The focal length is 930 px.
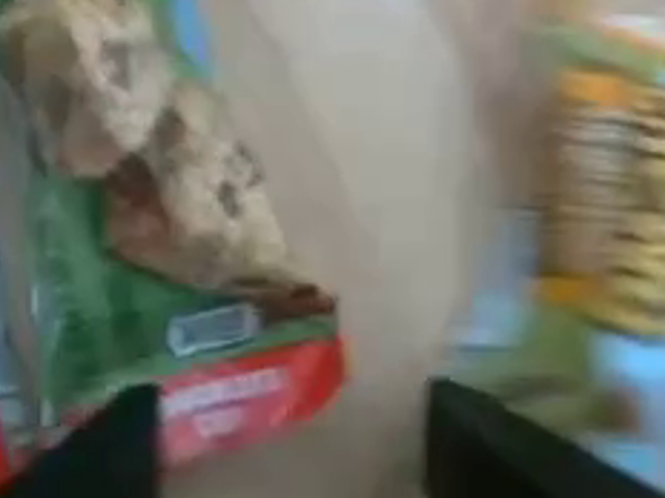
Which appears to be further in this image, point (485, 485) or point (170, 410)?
point (170, 410)

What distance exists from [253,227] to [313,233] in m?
0.017

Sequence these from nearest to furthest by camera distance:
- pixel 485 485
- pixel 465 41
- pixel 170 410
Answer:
pixel 485 485 → pixel 170 410 → pixel 465 41

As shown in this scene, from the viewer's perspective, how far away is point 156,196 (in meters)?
0.108

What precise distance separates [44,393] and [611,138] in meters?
0.074

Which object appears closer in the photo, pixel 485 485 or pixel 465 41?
pixel 485 485

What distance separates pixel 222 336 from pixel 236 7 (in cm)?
4.9

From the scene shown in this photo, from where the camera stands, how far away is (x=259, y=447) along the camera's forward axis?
0.123m

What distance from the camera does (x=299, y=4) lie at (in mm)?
134

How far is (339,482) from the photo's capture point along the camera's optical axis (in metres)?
0.123

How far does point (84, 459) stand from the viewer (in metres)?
0.080

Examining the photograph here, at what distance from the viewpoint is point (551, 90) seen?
13.7 centimetres

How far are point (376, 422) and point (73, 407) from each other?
0.041m

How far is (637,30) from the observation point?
0.117 metres

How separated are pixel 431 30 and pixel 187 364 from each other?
0.198 feet

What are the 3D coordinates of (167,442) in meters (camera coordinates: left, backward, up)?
(0.020, -0.110, -0.023)

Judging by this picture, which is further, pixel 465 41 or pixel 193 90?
pixel 465 41

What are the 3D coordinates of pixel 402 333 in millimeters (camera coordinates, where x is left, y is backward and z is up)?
(-9, -128, -12)

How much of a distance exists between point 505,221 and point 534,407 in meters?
0.028

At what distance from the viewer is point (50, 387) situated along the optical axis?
0.353 ft

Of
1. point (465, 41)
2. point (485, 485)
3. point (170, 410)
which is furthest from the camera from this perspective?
point (465, 41)

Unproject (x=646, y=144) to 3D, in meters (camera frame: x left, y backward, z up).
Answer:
(-0.036, -0.114, 0.012)

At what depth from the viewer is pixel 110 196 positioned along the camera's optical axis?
0.350 ft
